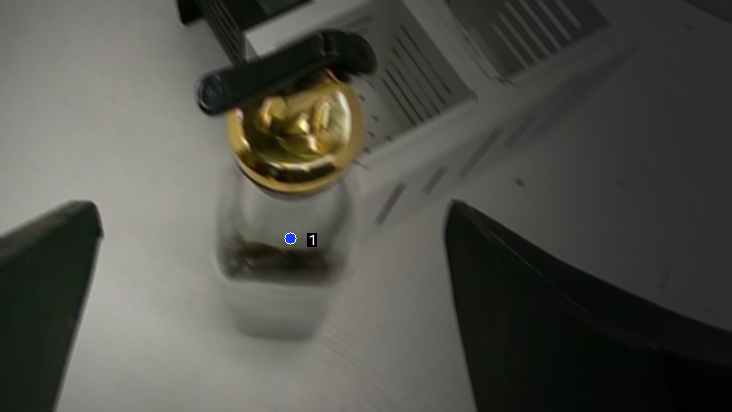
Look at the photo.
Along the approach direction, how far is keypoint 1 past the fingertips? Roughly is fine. 3 centimeters
